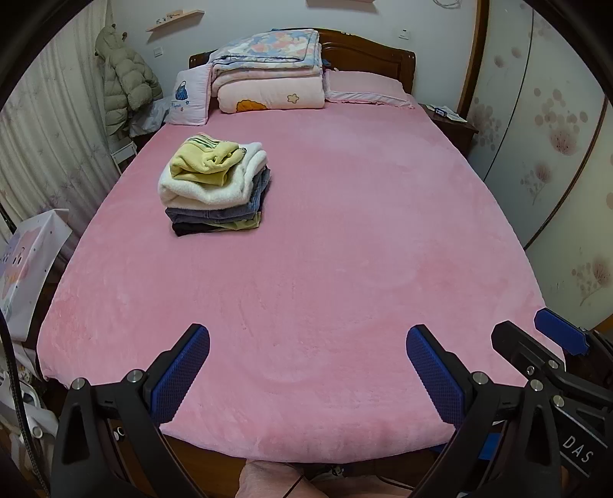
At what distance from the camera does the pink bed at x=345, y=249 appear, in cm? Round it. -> around 59 cm
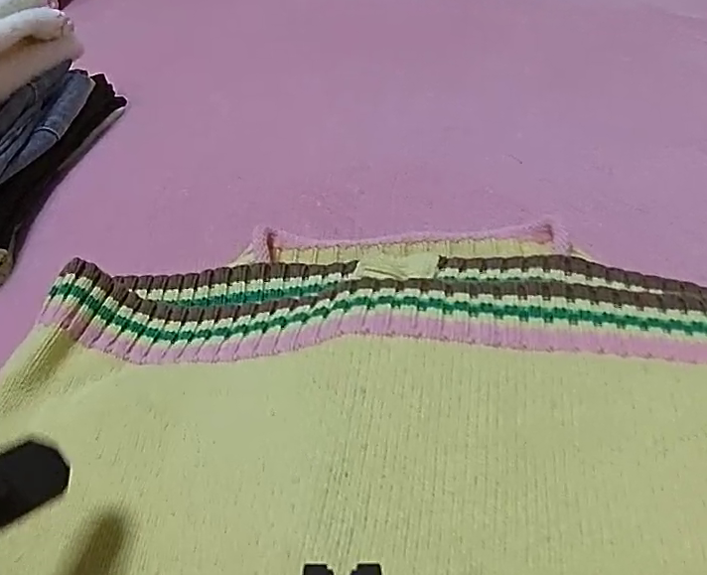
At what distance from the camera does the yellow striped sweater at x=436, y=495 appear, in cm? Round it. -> around 16 cm
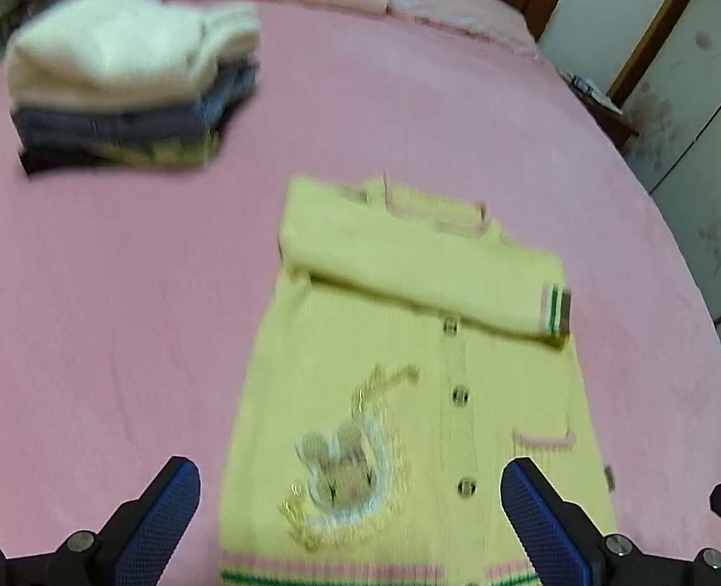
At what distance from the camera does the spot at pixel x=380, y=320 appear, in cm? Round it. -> around 30 cm
